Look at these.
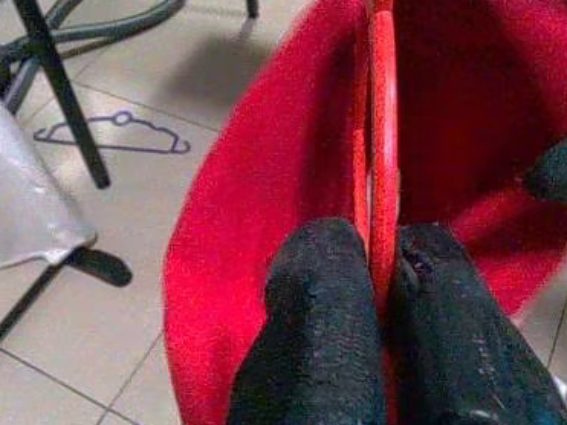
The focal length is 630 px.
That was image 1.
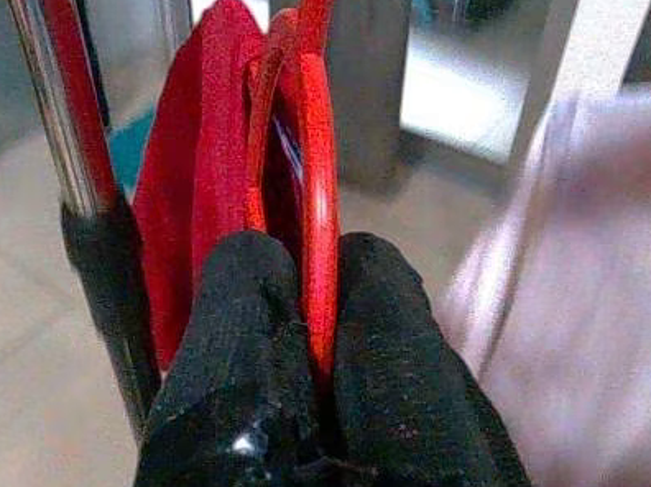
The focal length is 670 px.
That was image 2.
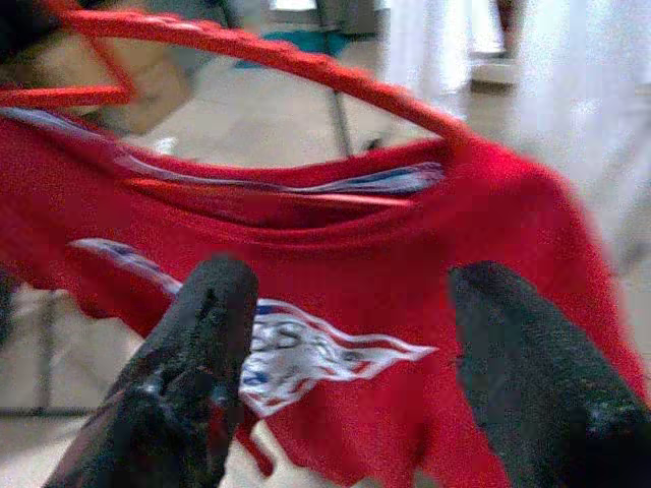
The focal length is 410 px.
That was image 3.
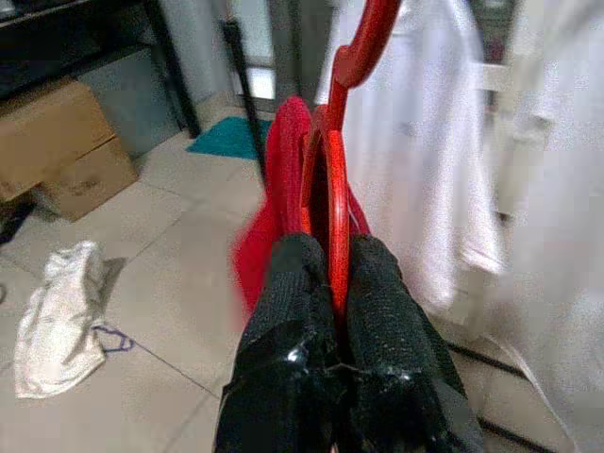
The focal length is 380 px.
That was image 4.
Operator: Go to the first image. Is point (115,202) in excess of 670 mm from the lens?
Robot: yes
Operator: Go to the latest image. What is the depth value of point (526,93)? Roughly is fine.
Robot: Point (526,93) sits 477 mm from the camera.
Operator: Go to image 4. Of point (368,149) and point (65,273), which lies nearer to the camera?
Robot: Comparing how far point (368,149) and point (65,273) are from the camera, the nearer is point (368,149).
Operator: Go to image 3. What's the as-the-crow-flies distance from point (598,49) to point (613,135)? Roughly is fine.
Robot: Point (598,49) and point (613,135) sit about 144 mm from each other.
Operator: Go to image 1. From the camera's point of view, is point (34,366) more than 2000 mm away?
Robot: no
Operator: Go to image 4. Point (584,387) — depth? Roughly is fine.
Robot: In camera coordinates, point (584,387) has a depth of 582 mm.
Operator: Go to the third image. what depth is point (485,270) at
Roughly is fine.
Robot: Along the camera's viewing axis, point (485,270) is 90 mm out.
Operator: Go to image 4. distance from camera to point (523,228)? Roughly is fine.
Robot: From where the picture was taken, point (523,228) is about 573 mm away.
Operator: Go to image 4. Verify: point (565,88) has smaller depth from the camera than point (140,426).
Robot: yes
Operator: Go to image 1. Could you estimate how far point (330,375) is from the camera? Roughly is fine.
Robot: From the lens, point (330,375) is about 61 mm away.
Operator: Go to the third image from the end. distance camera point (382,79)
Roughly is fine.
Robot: Measured from the camera, point (382,79) is 1086 mm away.
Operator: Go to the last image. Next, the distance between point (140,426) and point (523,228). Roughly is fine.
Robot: From point (140,426) to point (523,228) it is 868 mm.
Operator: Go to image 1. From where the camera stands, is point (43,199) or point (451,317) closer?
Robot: Of the two, point (43,199) and point (451,317), the one nearest the camera is point (451,317).
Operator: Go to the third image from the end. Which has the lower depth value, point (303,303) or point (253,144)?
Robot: Of point (303,303) and point (253,144), nearest the camera position is point (303,303).
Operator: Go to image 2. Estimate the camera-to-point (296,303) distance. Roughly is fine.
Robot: The distance from the camera to point (296,303) is 74 mm.
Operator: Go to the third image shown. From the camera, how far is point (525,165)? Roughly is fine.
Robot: From the lens, point (525,165) is about 169 mm away.
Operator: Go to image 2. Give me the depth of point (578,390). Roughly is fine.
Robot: The z-distance from the camera to point (578,390) is 228 mm.
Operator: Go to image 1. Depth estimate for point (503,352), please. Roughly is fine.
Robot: Along the camera's viewing axis, point (503,352) is 63 mm out.
